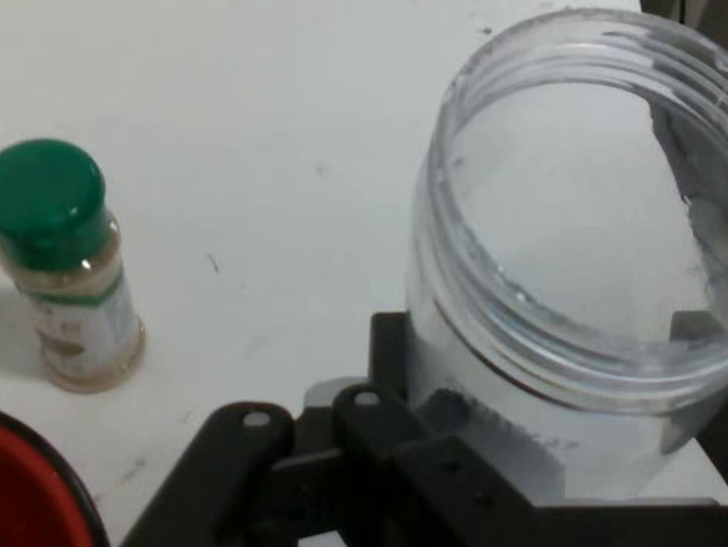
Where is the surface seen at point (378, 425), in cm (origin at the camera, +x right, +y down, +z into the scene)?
(0.2, 2.3, 13.8)

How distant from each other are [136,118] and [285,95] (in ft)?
0.23

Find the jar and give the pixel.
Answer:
(616, 268)

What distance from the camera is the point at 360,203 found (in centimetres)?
41.5

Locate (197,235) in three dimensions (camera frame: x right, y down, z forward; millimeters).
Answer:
(-72, -17, 400)

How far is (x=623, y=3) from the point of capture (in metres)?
0.51

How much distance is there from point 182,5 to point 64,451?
0.25 meters

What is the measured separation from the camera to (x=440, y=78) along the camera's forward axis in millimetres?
465

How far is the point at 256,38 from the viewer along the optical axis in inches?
18.69

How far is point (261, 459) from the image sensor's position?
0.13 m

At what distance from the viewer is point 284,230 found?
1.327ft

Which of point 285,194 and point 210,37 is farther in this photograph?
point 210,37

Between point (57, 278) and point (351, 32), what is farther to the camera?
point (351, 32)

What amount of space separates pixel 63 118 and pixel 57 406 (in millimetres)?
150

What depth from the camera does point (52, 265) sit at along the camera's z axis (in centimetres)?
28.9

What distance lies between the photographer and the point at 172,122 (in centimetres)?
43.7

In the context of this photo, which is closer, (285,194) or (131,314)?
(131,314)

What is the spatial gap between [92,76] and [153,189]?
7.9cm
